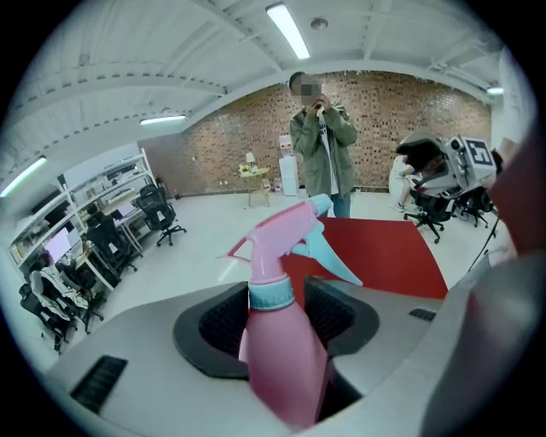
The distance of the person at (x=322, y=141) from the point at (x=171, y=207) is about 256.1 cm.
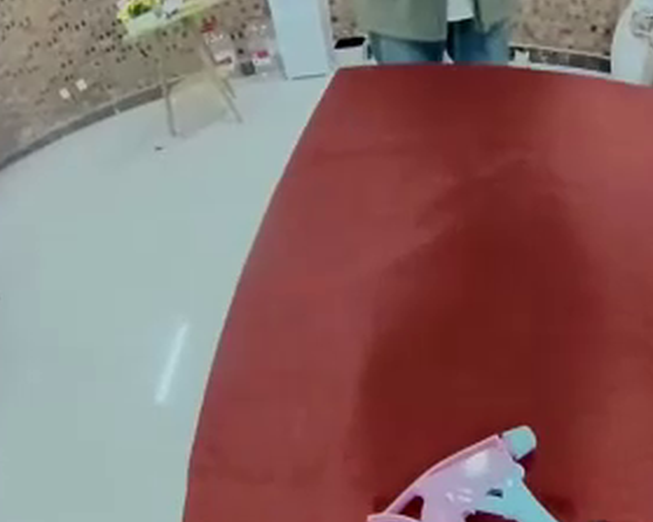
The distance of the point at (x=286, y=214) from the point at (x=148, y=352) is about 111.1 cm.
